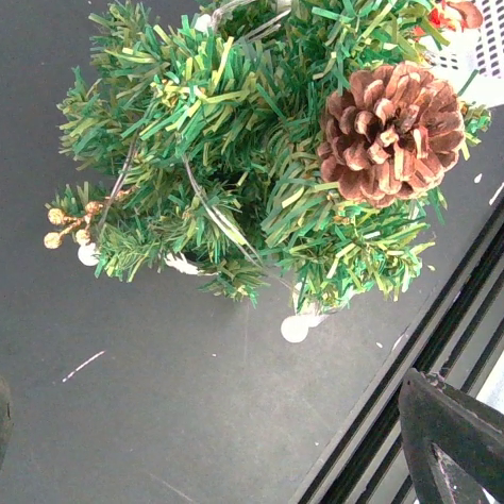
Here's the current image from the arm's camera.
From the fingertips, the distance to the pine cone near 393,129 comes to 9 cm.
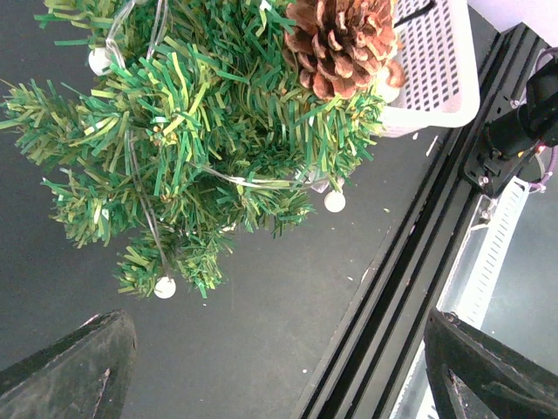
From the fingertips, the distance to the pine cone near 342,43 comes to 10 cm.
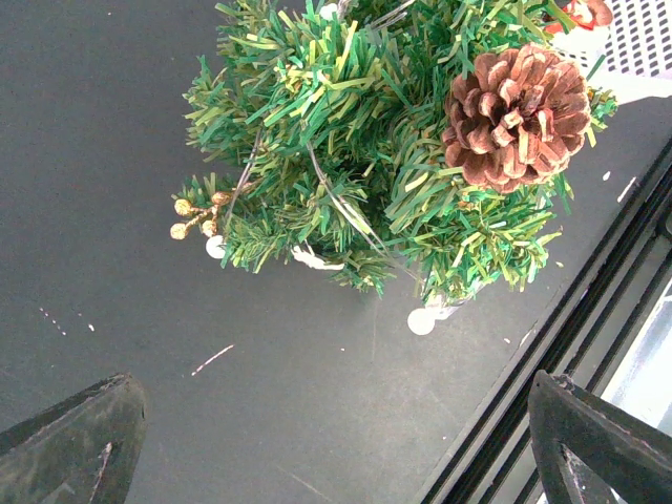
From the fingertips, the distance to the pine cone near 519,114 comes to 9 cm.
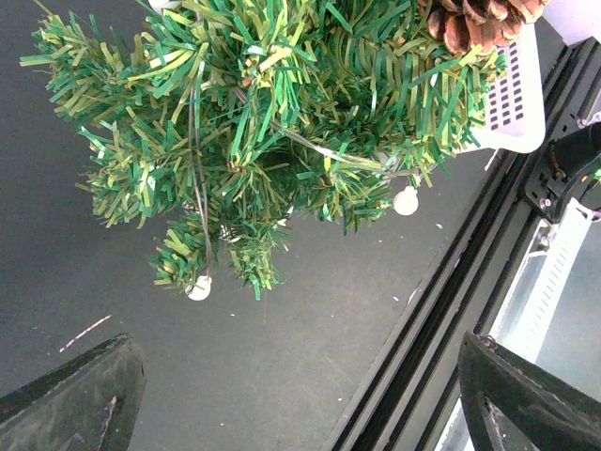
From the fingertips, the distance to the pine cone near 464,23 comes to 11 cm.
